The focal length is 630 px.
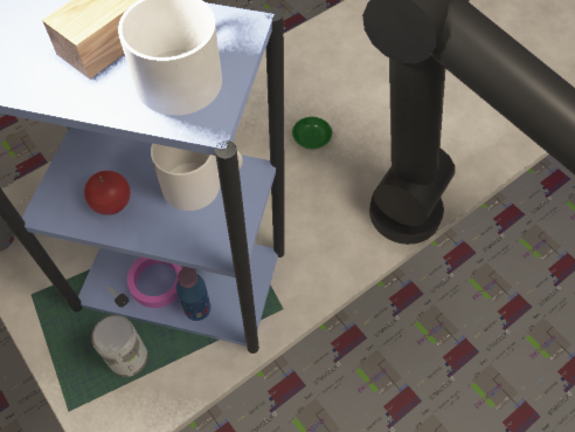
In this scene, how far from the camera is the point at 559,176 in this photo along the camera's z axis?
238.3 centimetres

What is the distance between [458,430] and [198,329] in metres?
1.149

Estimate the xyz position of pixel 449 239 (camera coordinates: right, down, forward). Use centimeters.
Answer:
(57.5, 8.3, 224.5)

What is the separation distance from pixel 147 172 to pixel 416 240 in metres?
0.530

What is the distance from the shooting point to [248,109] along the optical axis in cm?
136.9

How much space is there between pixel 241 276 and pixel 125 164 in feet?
0.862

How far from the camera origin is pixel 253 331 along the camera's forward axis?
1.002 metres

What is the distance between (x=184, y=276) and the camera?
1.002m

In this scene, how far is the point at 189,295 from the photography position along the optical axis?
1.020m

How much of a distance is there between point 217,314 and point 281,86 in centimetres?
48.4

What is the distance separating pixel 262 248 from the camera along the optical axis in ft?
3.866

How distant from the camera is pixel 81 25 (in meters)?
0.617

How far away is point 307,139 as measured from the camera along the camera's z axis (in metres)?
1.322

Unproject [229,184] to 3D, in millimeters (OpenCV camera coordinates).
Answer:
(-58, -32, 633)

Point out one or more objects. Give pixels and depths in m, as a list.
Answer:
- mug (171,36): 0.644 m
- bottle (193,294): 1.020 m
